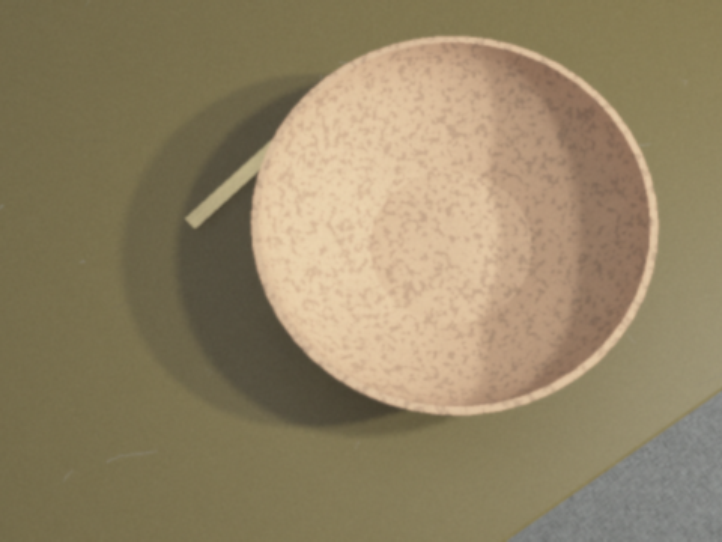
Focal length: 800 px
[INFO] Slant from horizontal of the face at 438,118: 33 deg
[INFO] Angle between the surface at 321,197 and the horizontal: 36 deg
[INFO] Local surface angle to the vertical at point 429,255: 90 deg
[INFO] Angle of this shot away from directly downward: 19 deg
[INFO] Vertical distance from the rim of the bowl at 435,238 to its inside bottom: 56 millimetres
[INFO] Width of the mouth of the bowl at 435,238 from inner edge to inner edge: 220 millimetres
